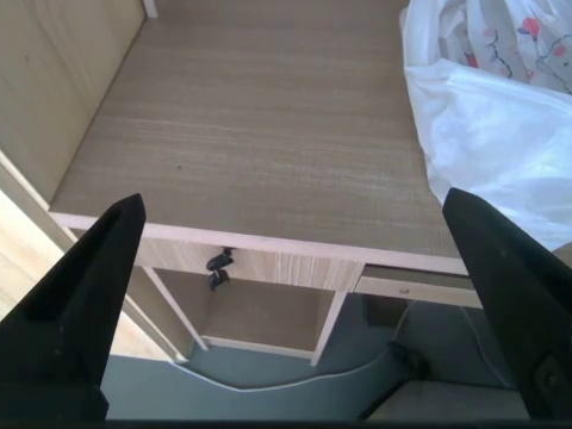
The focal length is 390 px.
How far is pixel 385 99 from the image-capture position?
18.15 inches

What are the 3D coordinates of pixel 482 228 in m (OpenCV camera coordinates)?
(0.052, 0.004, 0.108)

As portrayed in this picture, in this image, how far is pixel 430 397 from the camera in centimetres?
92.5

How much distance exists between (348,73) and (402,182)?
17.1 cm

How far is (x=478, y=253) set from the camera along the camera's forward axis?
4.31 inches

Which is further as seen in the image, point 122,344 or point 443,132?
point 122,344

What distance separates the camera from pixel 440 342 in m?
0.995

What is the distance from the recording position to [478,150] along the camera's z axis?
1.092ft

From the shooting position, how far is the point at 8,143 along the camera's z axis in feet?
1.012

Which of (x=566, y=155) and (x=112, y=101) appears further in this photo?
(x=112, y=101)

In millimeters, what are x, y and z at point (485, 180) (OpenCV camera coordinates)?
(162, -27, 330)

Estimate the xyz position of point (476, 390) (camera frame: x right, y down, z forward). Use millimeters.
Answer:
(444, 414, 937)

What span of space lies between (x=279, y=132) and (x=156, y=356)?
0.657 meters

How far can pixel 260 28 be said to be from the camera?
53.3cm

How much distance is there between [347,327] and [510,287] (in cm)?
95.7

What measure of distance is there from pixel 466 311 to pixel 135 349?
0.829m

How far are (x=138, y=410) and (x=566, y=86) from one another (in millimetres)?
1012

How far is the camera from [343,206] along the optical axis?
37.9 centimetres

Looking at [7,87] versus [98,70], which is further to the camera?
[98,70]

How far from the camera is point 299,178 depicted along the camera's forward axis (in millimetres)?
395

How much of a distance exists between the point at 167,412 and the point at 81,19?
2.767 ft

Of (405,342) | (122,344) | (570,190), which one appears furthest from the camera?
(405,342)

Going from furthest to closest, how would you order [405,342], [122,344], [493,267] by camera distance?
[405,342] → [122,344] → [493,267]
